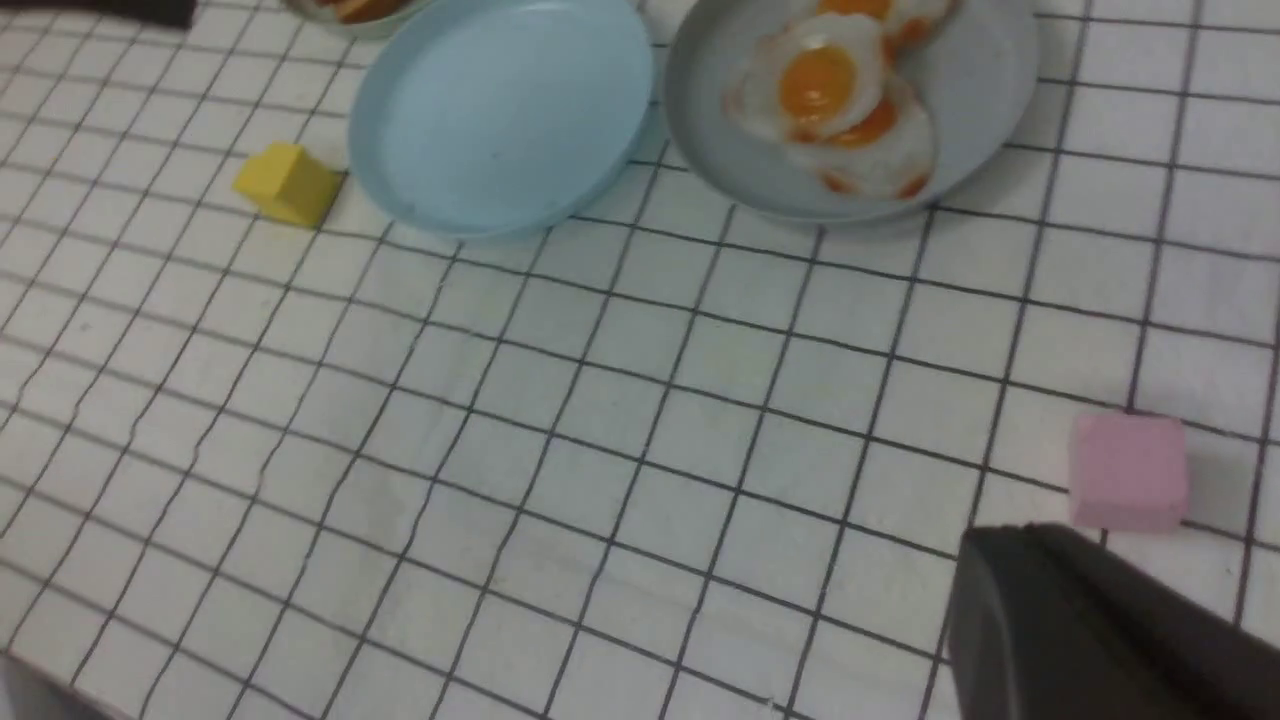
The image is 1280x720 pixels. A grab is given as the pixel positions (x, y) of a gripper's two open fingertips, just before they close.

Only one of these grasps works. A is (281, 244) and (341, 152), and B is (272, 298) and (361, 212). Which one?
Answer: A

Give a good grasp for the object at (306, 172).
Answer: [[270, 254], [318, 137]]

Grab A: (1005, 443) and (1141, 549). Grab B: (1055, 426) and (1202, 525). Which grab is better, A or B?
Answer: B

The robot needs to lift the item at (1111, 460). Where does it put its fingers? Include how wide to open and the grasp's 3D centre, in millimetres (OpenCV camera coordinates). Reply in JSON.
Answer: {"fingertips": [[1037, 477], [1202, 487]], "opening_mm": 58, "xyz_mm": [179, 41, 355]}

